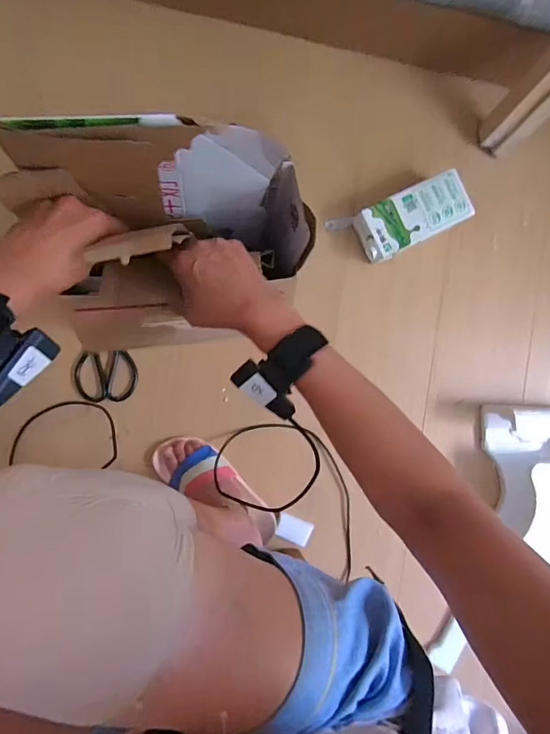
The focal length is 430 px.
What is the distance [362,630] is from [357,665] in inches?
1.41

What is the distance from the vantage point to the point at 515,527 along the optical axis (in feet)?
2.39

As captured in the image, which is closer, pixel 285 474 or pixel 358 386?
pixel 358 386

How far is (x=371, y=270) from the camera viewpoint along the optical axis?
2.630 feet

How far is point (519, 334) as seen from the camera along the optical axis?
84.1 cm

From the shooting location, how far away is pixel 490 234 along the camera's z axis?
2.782 feet

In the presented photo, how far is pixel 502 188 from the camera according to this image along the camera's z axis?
83.8 cm

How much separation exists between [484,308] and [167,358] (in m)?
0.61

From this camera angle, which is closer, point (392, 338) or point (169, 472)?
point (169, 472)

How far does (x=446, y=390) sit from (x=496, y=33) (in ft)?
2.02

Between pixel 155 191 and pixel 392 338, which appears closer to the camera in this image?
pixel 155 191

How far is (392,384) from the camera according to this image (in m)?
0.81

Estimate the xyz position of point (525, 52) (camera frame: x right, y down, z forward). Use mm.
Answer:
(425, -534, 728)

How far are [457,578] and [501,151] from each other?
82.4cm

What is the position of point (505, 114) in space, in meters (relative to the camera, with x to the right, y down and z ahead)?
(0.418, -0.457, 0.778)

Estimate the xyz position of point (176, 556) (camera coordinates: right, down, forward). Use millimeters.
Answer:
(-66, 126, 285)

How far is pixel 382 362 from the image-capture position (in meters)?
0.80

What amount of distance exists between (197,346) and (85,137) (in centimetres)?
43.4

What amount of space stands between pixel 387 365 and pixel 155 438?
17.46 inches

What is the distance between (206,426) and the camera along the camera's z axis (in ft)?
2.48

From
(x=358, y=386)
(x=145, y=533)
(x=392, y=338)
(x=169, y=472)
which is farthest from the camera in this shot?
(x=392, y=338)

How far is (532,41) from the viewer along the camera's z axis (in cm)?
71.5

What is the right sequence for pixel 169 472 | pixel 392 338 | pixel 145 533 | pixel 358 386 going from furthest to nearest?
pixel 392 338, pixel 169 472, pixel 358 386, pixel 145 533
